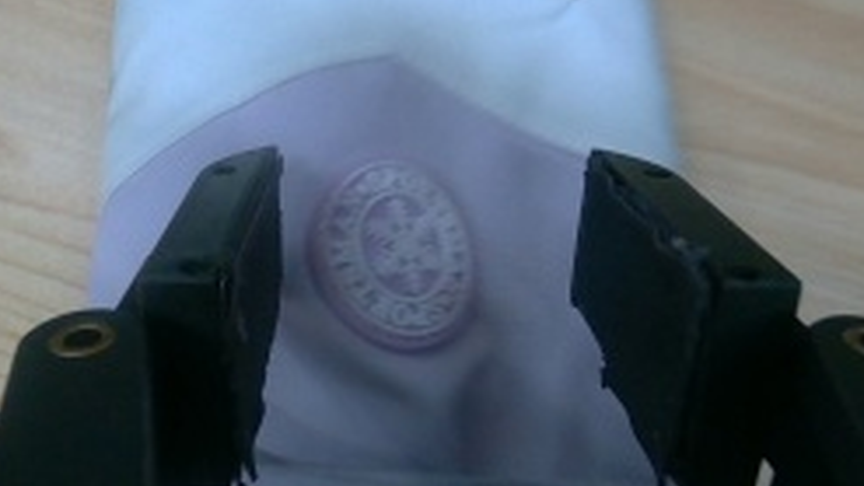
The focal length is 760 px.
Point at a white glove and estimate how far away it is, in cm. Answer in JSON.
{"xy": [386, 12], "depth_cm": 13.9}
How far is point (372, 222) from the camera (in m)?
0.124
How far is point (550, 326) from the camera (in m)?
0.116
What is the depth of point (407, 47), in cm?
13.7
